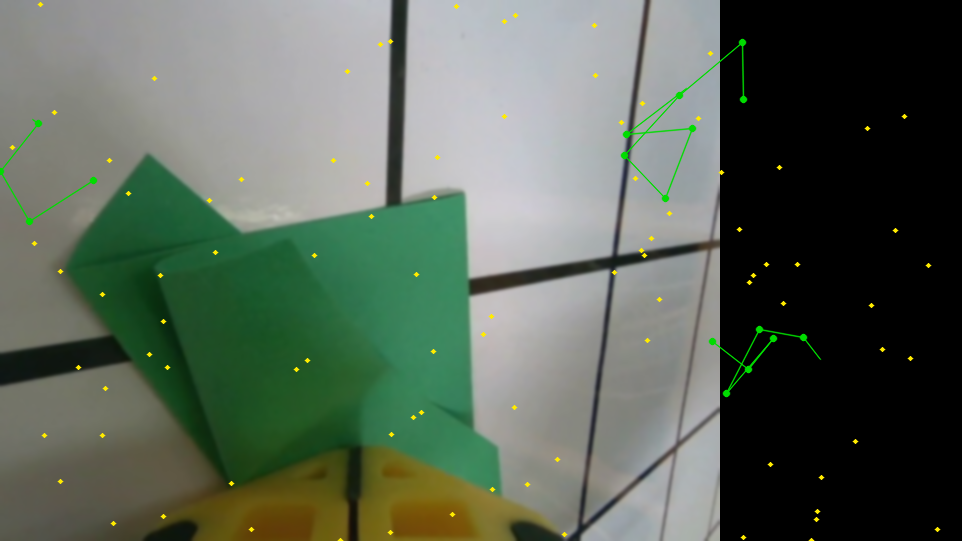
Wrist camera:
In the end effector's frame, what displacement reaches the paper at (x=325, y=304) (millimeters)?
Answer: Should be 5 mm to the left, 34 mm up and 5 mm forward.
